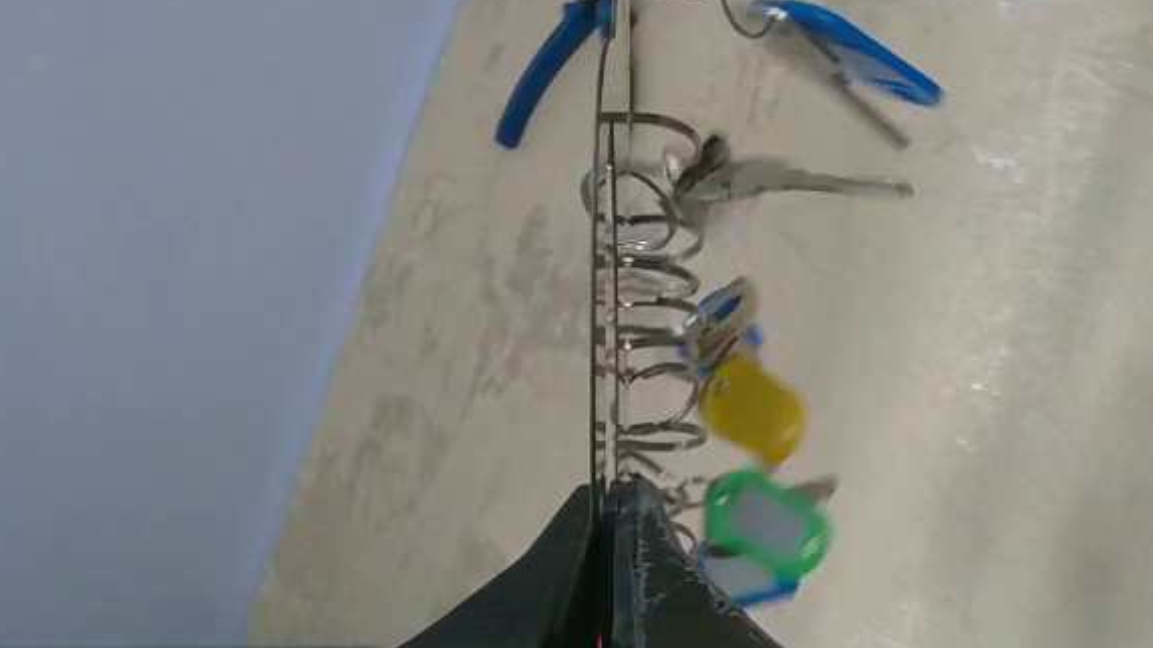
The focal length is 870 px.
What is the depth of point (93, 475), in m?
0.63
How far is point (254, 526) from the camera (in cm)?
71.7
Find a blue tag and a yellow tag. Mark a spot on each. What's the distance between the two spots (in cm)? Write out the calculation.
Blue tag: pixel (872, 63), depth: about 42.5 cm
Yellow tag: pixel (753, 409), depth: about 42.9 cm
Difference across the image: about 18.0 cm
Depth difference = 42.9 - 42.5 = 0.4 cm
Total distance = sqrt(difference across the image^2 + depth difference^2) = sqrt(18.0^2 + 0.4^2) = 18.0 cm
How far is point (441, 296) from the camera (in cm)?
62.0
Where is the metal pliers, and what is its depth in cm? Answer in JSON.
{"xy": [588, 13], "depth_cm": 56.3}
